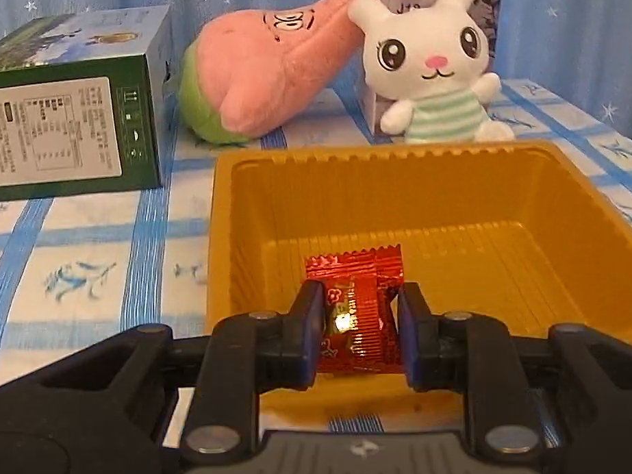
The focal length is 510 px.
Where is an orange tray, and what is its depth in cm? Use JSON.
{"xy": [504, 231], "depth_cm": 41.2}
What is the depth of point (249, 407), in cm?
6.8
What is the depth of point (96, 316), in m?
0.30
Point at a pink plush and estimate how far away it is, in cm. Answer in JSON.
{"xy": [253, 68], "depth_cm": 48.2}
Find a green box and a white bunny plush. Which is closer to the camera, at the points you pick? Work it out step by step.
Green box: pixel (55, 111), depth ≈ 38.6 cm
White bunny plush: pixel (424, 58), depth ≈ 45.5 cm
Compare the depths: 38.6 < 45.5
Closer to the camera: green box
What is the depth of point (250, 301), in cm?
29.0
